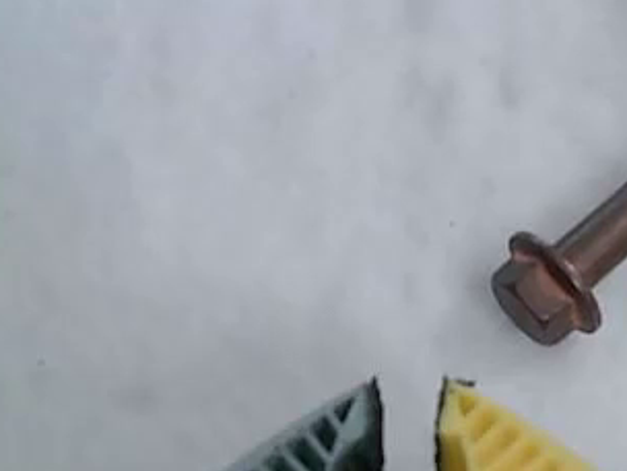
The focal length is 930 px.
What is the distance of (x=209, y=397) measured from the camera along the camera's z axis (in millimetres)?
161

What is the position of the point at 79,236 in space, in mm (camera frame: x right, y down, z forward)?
(-41, 0, 174)

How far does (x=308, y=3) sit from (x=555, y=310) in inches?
3.06

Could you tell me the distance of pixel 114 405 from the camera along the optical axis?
0.537ft

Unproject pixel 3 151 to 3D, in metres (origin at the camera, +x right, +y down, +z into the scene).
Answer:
(-0.057, -0.015, 0.182)

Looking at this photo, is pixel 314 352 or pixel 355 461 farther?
pixel 314 352

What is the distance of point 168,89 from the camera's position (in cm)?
18.0

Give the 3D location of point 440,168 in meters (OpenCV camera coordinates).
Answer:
(0.023, -0.012, 0.165)

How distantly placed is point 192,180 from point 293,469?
0.077 metres

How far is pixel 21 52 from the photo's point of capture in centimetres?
18.8

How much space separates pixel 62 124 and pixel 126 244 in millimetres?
28

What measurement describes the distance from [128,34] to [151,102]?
0.015 m

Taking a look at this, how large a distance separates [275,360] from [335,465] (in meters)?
0.052

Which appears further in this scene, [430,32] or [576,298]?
[430,32]

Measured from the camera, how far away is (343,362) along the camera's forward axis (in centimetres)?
15.8

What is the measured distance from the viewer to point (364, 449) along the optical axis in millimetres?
116

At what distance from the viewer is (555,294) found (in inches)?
5.66

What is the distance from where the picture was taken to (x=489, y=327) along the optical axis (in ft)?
0.509

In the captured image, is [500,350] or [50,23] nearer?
[500,350]

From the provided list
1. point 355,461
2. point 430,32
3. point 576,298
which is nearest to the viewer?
point 355,461

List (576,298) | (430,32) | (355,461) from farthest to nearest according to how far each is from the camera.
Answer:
(430,32), (576,298), (355,461)

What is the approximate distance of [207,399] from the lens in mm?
161
